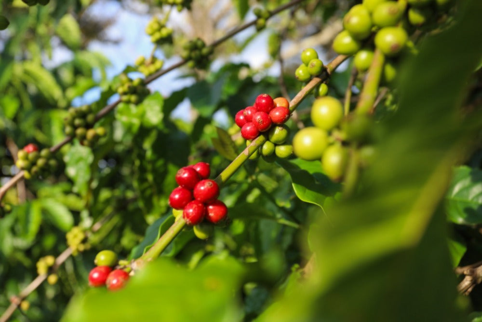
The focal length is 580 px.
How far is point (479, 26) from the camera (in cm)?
19.6
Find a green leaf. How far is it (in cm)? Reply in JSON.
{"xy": [309, 180], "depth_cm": 36.3}
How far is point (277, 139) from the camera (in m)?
0.303
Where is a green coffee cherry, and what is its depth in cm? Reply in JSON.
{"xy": [335, 161], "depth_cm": 22.5}
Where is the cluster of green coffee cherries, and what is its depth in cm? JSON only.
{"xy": [332, 137], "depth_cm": 23.7}
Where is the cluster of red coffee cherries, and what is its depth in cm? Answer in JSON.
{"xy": [197, 195], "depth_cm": 29.0}
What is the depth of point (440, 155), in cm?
18.5
